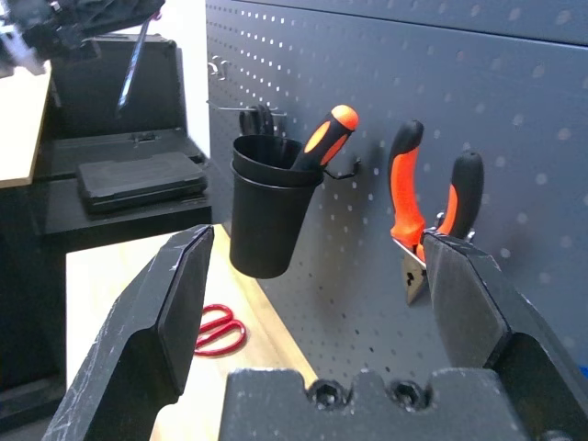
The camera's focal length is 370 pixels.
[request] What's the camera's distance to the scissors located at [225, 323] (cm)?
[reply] Close to 54.3 cm.
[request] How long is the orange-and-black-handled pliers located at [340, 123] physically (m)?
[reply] I make the orange-and-black-handled pliers located at [340, 123] about 0.059 m.
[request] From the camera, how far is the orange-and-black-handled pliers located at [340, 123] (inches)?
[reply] It's about 10.6 in away.
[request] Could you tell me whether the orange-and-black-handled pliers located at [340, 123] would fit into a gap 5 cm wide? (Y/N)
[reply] Y
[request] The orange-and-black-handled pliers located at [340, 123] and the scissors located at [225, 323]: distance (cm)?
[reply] Around 37.9 cm, point to point.
